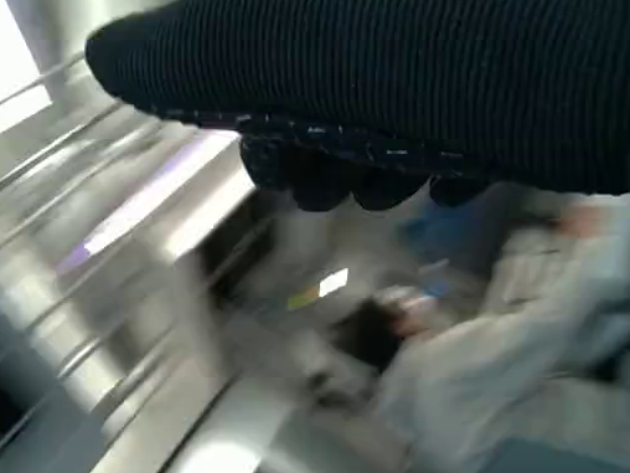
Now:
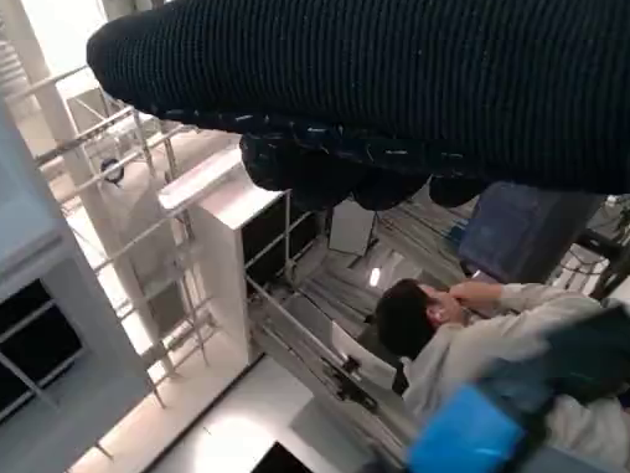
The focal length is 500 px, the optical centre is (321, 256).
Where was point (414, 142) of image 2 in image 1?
on the gripper
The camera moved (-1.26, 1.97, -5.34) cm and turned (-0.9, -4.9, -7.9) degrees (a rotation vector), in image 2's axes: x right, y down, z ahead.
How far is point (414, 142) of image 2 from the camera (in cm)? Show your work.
Same point in image 1: it moves with the camera, so can't triangulate
Depth ≈ 6.4 cm
